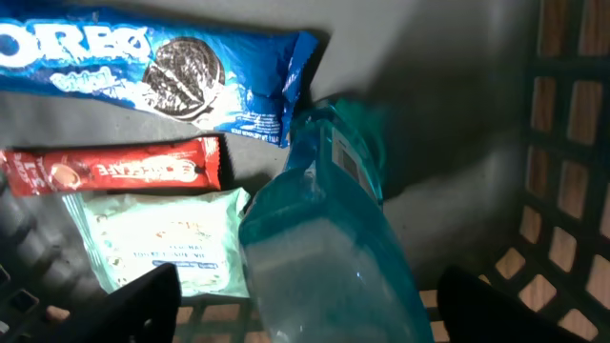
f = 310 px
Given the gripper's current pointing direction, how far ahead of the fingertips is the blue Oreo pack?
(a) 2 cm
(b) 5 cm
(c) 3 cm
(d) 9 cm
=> (d) 9 cm
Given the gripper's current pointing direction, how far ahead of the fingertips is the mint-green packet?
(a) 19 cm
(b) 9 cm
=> (b) 9 cm
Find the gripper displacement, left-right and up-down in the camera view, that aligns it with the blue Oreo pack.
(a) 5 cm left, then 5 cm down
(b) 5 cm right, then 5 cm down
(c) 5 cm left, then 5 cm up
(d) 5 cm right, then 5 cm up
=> (c) 5 cm left, then 5 cm up
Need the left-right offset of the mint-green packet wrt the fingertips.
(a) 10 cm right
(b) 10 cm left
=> (b) 10 cm left
